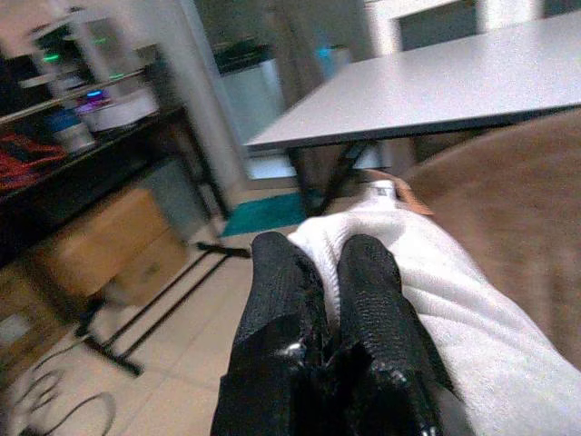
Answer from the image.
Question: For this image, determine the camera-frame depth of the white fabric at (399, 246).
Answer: It's roughly 11.5 centimetres from the lens.

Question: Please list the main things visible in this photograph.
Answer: Table, white cloth, black gripper fingers, cardboard boxes, dark shelf, green mat, cables, tiled floor

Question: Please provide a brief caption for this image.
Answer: Black gripper at a white cloth in a cluttered room

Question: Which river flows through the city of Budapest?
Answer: The Danube flows through Budapest.

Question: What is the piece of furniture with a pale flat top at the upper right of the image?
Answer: It is a table with dark legs.

